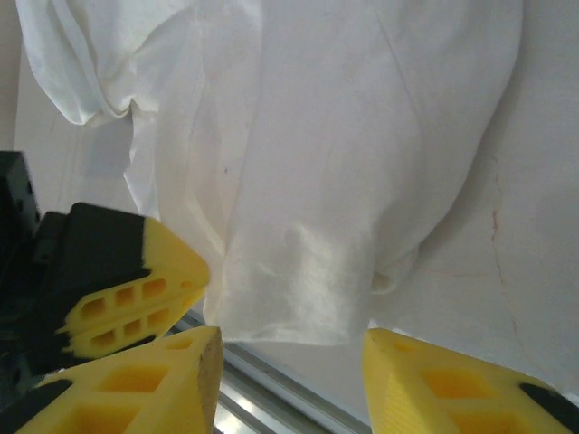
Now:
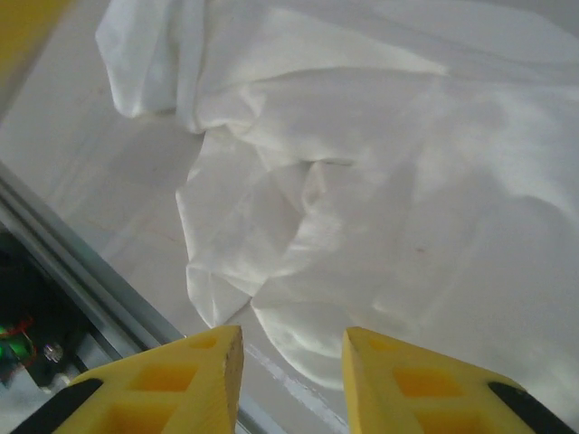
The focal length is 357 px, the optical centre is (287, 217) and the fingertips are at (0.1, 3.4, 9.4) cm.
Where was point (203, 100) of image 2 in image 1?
[109, 87]
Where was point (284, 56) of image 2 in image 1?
[138, 21]
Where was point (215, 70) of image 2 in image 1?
[103, 56]
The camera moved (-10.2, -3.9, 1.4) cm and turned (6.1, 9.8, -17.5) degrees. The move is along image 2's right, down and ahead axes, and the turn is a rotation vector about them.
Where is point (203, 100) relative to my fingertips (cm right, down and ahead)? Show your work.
Match in image 1: (109, 87)
Lens distortion: small
Without the rotation = (109, 87) rotated by (-6.1, -9.8, 17.5) degrees = (82, 59)
Shift in x = 82 − 203 = -121 px
Pixels from centre = 82 − 287 = -205 px
Depth = (focal length × move right − pixels from centre × move ahead) ÷ shift = (357 × (-10.2) − (-205) × 1.4) ÷ (-121) = (-3641.4 − (-287)) ÷ (-121) = -3354.4 ÷ (-121) = 27.7 cm
Right of the camera = (x − centre x) × depth ÷ focal length = (203 − 287) × 27.7 ÷ 357 = -6.5 cm
Down from the camera = (y − centre y) × depth ÷ focal length = (100 − 217) × 27.7 ÷ 357 = -9.1 cm
From the fingertips = (right, down, depth) − fingertips = (-6.5, -9.1, 27.7) − (0.1, 3.4, 9.4) = (-6.6, -12.5, 18.3) cm
Would closing now pinch that exact spot? no
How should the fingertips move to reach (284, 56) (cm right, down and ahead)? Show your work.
Match in image 1: (138, 21)
Lens distortion: small
Without the rotation = (138, 21) rotated by (-6.1, -9.8, 17.5) degrees = (137, 11)
Shift in x = 137 − 284 = -147 px
Pixels from centre = 137 − 287 = -150 px
Depth = (focal length × move right − pixels from centre × move ahead) ÷ shift = (357 × (-10.2) − (-150) × 1.4) ÷ (-147) = (-3641.4 − (-210)) ÷ (-147) = -3431.4 ÷ (-147) = 23.3 cm
Right of the camera = (x − centre x) × depth ÷ focal length = (284 − 287) × 23.3 ÷ 357 = -0.2 cm
Down from the camera = (y − centre y) × depth ÷ focal length = (56 − 217) × 23.3 ÷ 357 = -10.5 cm
From the fingertips = (right, down, depth) − fingertips = (-0.2, -10.5, 23.3) − (0.1, 3.4, 9.4) = (-0.3, -13.9, 13.9) cm
Would closing now pinch that exact spot? no
